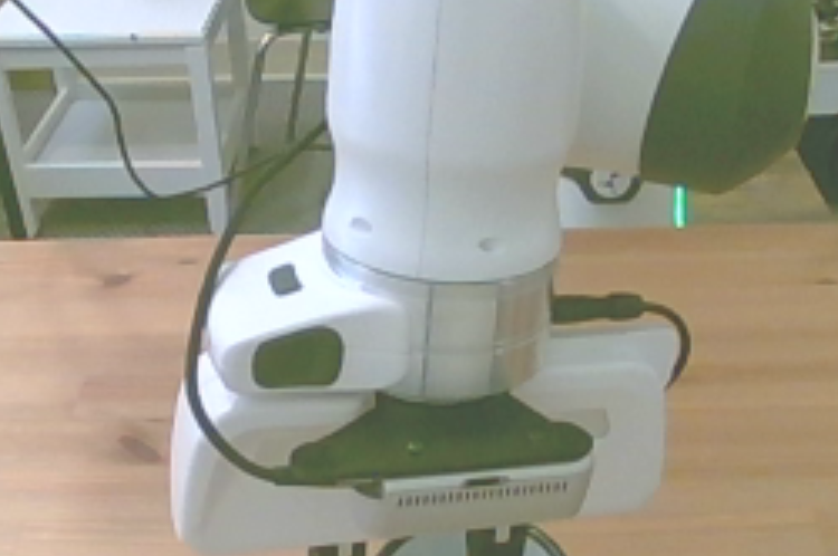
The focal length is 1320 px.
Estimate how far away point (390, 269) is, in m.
0.45
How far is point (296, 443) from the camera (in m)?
0.50
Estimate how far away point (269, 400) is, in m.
0.47
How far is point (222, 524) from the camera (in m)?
0.50
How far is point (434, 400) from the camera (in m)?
0.48
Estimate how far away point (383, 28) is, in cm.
41.9
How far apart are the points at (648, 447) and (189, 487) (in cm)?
18.4
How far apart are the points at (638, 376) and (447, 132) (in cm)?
14.6
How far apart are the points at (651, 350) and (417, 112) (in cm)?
16.3
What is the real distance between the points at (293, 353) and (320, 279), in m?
0.03
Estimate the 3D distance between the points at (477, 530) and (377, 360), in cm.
12.0
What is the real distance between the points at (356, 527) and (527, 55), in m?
0.21
